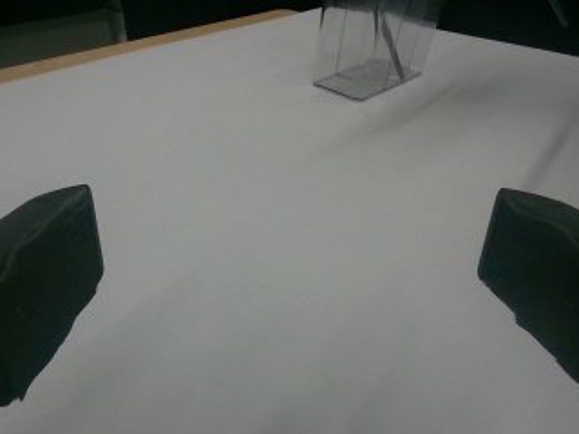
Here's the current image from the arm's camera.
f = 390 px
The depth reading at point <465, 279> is 20.5 cm.
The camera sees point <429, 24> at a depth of 39.8 cm.
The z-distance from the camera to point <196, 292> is 18.3 cm.
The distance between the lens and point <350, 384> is 15.5 cm.
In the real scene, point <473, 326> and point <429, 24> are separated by 32.8 cm, point to point.
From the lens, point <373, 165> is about 28.5 cm away.
